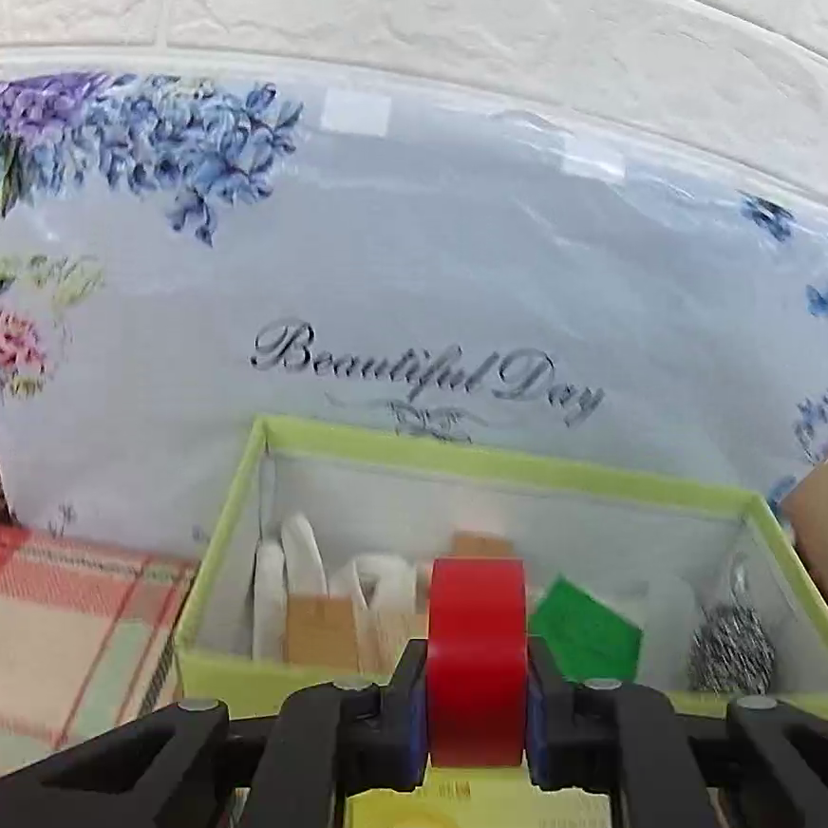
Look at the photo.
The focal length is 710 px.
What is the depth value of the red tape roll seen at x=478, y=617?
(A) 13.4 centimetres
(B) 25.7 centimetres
A
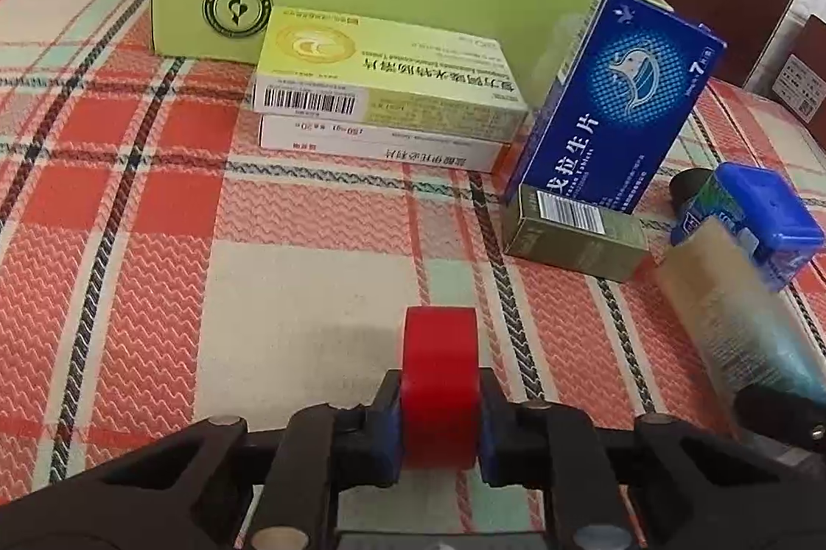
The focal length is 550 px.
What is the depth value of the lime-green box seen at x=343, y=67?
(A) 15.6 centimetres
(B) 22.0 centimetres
B
